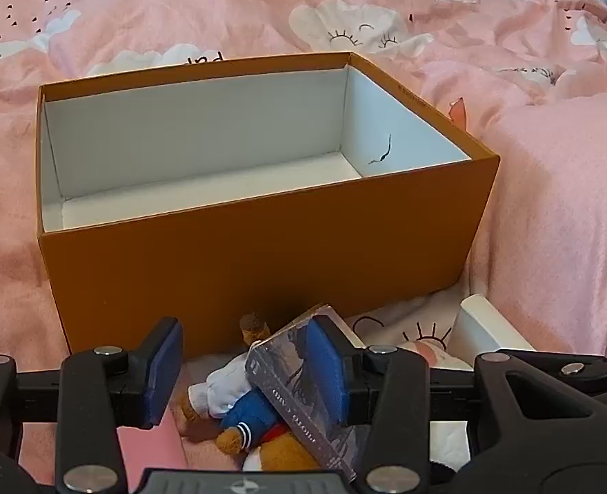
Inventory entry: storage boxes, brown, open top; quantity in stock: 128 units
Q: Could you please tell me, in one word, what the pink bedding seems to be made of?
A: Fabric
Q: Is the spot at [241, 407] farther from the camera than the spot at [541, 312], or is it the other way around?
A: the spot at [541, 312]
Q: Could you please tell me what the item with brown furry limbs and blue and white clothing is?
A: It is a soft toy dressed in blue and white clothes.
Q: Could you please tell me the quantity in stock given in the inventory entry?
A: 128 units
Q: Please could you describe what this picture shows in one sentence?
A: An open, empty brown box with a pale interior sits on pink patterned bedding, with a soft toy, a plastic-looking case and other items in front of it near the black jaws of a gripper.
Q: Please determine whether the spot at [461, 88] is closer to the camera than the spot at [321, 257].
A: no
